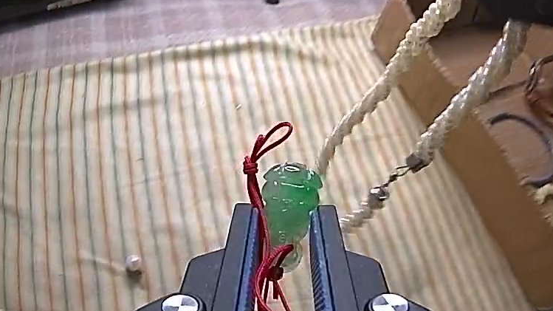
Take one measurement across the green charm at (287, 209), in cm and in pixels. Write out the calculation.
Actual size ≈ 2.4 cm
Edge pixels: (280, 246), (296, 163)
Apparent size = √((296 - 280)² + (246 - 163)²) = 85 px
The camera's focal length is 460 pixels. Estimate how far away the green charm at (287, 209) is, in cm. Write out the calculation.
Depth = focal length × actual size / apparent size = 460 × 2.4 / 85 = 13.0 cm
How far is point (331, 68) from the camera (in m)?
0.350
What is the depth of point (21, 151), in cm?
25.9
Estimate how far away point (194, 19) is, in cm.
36.2
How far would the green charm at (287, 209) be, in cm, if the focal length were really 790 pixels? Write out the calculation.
Depth = focal length × actual size / apparent size = 790 × 2.4 / 85 = 22.3 cm
